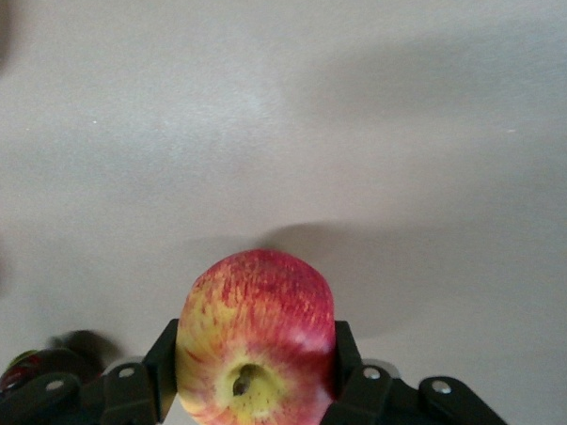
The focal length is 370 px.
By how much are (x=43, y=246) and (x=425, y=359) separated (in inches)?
9.36

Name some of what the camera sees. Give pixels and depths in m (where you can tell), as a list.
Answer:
- plum (15,381)
- apple (256,344): 0.125 m

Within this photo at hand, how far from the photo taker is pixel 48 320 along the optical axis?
0.784 feet

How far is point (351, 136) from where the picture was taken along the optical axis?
0.178 metres

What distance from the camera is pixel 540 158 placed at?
6.59 inches

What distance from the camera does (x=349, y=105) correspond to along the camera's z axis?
17.4cm

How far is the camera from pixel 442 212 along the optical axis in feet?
0.594

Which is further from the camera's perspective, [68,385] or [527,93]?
[527,93]

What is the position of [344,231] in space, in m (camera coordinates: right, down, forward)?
(0.032, 0.010, 0.191)

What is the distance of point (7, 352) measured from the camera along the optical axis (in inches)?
9.95

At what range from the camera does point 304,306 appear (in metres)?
0.135

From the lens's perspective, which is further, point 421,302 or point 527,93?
point 421,302

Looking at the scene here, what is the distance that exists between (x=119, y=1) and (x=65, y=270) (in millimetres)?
158

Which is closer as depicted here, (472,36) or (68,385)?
(68,385)

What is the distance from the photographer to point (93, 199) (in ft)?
0.682

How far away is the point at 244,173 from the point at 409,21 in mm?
104

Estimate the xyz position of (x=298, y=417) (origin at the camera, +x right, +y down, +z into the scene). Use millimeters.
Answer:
(5, 73, 130)

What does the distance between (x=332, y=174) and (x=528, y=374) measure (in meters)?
0.154
